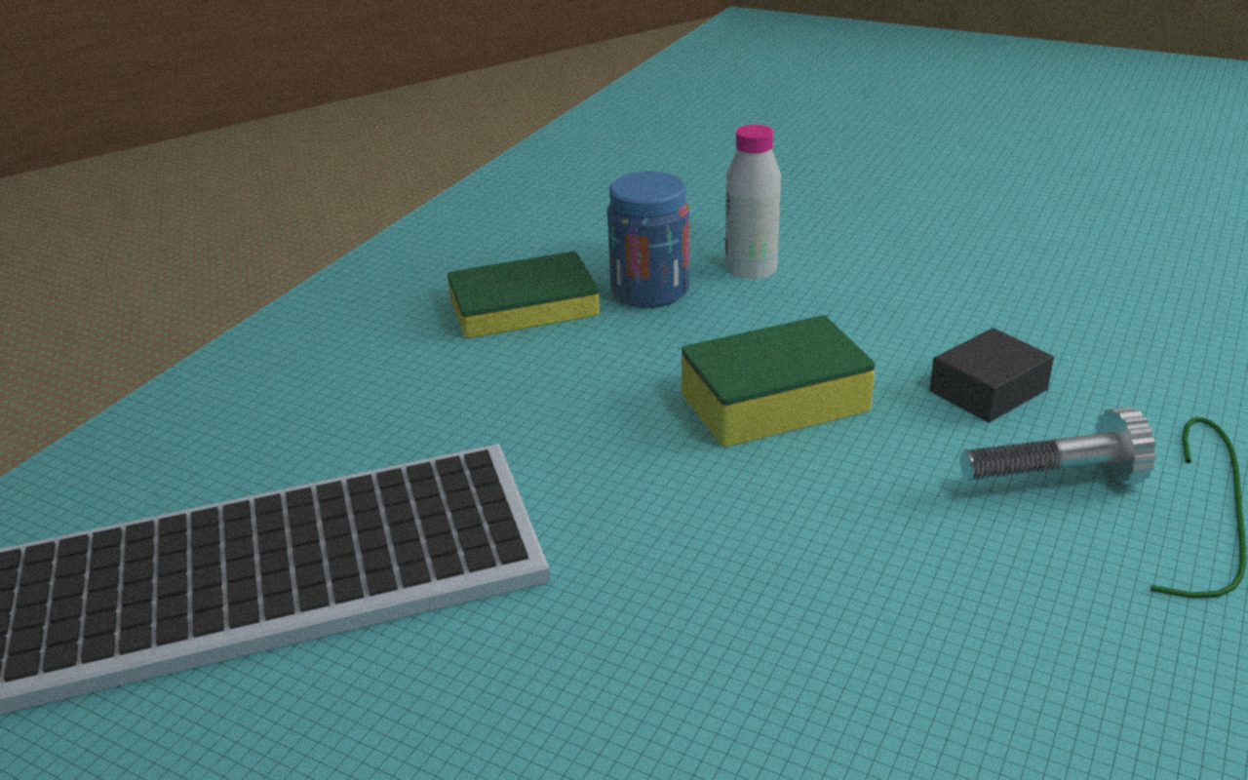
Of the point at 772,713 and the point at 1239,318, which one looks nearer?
the point at 772,713

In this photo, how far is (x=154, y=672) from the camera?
2.065 ft

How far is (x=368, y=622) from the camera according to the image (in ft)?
2.155

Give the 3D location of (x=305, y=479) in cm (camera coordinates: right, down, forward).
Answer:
(-21.0, 5.9, 77.7)

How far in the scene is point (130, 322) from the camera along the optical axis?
2.671 metres

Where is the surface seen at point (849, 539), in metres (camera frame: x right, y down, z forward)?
(0.136, 0.090, 0.707)

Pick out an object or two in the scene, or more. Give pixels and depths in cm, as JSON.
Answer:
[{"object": "keyboard", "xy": [258, 574], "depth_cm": 67.9}, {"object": "bolt", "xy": [1105, 448], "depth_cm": 72.5}]

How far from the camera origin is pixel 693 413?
0.825 metres

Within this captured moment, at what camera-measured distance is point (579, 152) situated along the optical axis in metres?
1.239

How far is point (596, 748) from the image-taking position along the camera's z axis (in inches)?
22.96

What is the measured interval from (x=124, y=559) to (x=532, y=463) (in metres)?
0.255

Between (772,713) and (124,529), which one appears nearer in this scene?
(772,713)

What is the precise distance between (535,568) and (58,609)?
0.266m

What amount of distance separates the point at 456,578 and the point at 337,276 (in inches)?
17.09

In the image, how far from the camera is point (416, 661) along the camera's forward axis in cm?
63.6

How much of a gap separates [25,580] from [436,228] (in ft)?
1.706

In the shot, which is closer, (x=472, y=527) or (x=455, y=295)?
(x=472, y=527)

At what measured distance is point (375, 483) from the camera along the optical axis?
0.748m
